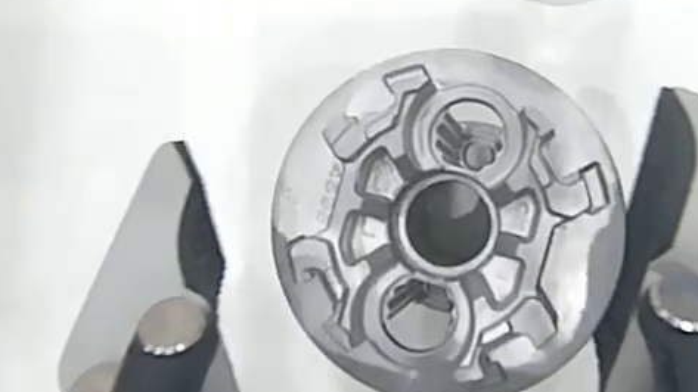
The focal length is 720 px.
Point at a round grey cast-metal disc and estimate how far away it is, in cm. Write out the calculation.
Location: (446, 202)
Opposite edges: (273, 227), (623, 227)
Apparent size = 623 - 273 = 350 px
Real size ≈ 5.6 cm
Depth = focal length × real size / apparent size = 720 × 5.6 / 350 = 11.5 cm
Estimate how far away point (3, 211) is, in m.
0.182
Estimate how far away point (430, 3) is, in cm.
17.6
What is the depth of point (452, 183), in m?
0.114
